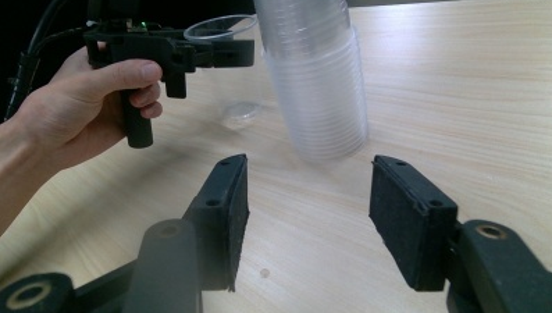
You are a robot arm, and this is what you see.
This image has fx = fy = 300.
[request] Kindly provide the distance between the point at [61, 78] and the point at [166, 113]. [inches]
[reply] 6.7 in
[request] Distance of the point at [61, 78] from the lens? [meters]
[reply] That's 0.242 m.
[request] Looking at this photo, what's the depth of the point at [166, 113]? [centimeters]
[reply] The depth is 41.1 cm.
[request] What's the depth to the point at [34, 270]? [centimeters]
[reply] Close to 26.0 cm.
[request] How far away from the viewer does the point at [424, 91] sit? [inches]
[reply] Roughly 11.2 in from the viewpoint.
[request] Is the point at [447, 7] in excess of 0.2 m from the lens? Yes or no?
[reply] Yes.
